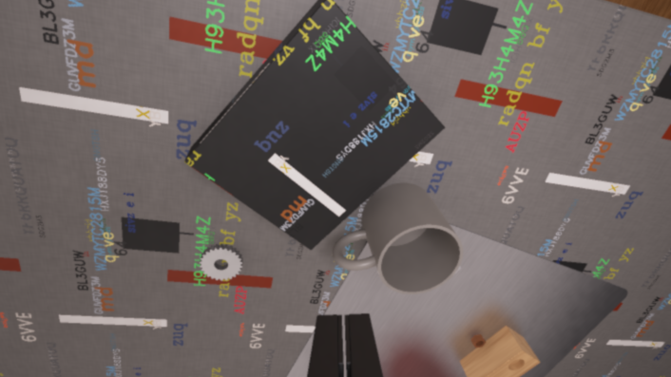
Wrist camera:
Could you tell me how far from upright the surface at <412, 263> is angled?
roughly 0 degrees
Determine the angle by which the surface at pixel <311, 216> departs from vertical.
roughly 90 degrees
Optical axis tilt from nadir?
roughly 29 degrees
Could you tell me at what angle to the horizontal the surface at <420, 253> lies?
roughly 90 degrees
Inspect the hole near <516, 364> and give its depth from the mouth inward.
roughly 0.9 centimeters
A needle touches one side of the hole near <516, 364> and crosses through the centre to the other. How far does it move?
roughly 2.2 centimeters
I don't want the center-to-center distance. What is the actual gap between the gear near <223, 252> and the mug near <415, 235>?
roughly 9.9 centimeters
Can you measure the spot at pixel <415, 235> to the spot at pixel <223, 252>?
roughly 20.2 centimeters
